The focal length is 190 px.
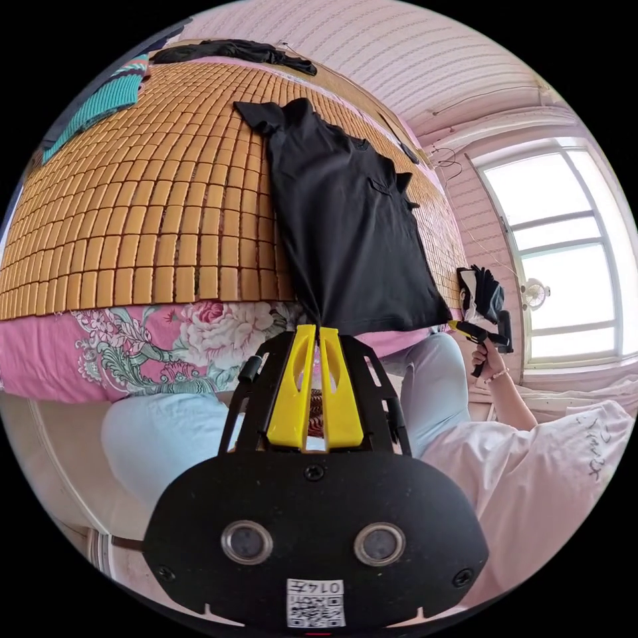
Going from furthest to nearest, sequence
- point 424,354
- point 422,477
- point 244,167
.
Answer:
point 424,354, point 244,167, point 422,477

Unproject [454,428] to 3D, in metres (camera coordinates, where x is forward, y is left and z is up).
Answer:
(0.333, -0.314, -0.241)

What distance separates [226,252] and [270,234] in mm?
74

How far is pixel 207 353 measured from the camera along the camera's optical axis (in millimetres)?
197

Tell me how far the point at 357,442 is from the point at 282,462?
28 millimetres

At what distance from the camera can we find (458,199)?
1.411 metres

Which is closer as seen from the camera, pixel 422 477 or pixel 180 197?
pixel 422 477

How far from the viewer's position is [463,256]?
40.50 inches

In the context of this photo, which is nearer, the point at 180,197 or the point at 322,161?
the point at 180,197

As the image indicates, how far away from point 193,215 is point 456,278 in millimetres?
1075

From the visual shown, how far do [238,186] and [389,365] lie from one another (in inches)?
27.58

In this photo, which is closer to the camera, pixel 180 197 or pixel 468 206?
pixel 180 197

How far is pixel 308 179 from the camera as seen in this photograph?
26.4cm

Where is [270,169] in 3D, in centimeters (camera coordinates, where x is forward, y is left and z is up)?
(24.2, 8.4, 26.1)

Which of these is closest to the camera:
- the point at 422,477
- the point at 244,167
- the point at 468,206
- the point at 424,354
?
the point at 422,477

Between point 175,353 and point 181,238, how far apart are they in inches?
5.37

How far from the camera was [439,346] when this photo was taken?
542 millimetres

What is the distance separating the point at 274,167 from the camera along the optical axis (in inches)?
9.43

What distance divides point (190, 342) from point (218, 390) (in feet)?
0.260

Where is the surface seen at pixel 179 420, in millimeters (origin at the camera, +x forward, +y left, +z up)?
(166, 166, -111)

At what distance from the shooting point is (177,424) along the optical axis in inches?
6.38

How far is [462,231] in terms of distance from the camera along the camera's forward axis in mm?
1471

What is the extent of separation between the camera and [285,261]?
26.1 centimetres
